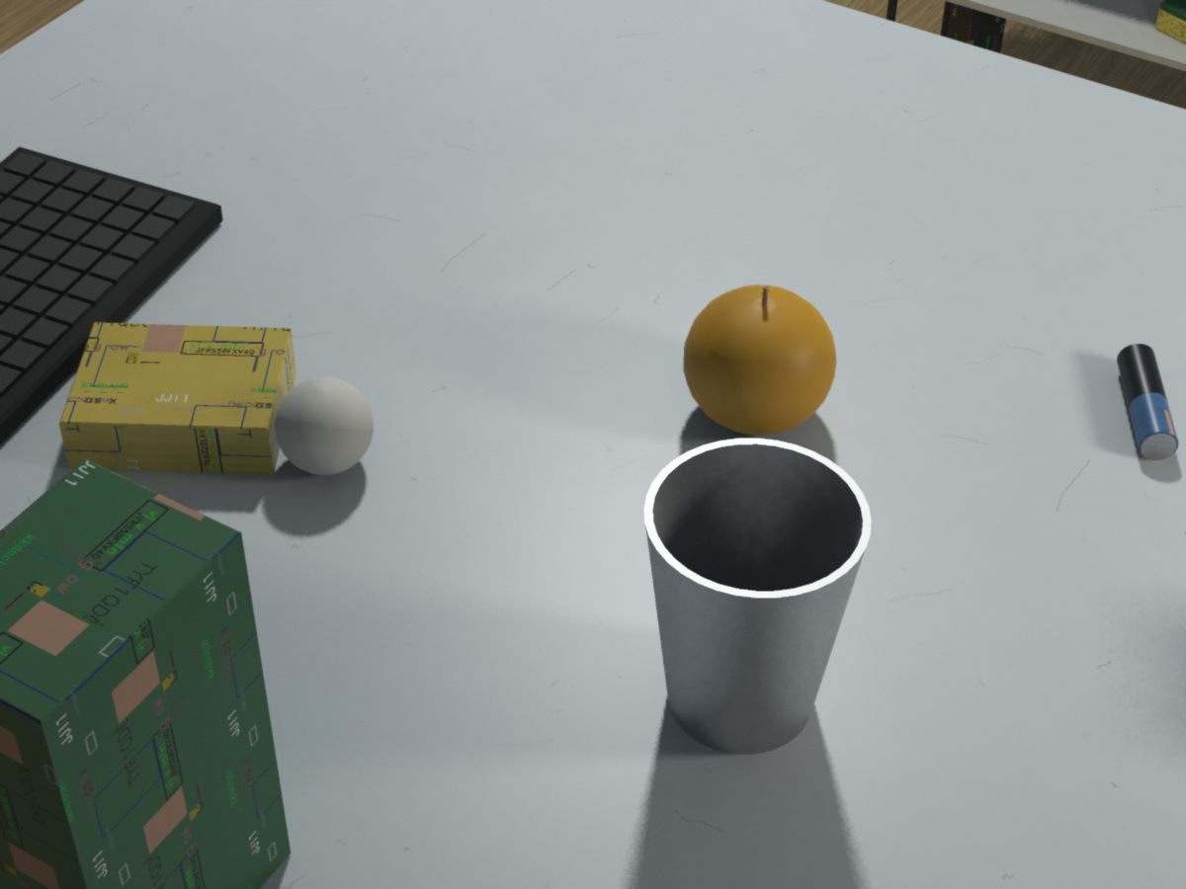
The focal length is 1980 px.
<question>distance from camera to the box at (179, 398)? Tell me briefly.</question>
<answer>The box at (179, 398) appears at a camera distance of 91.5 cm.</answer>
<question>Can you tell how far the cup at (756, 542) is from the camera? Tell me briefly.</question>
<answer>From the viewpoint of this photo, the cup at (756, 542) is 81.0 cm away.</answer>
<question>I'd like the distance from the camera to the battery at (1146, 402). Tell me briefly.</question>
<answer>The z-distance from the camera to the battery at (1146, 402) is 93.8 cm.</answer>
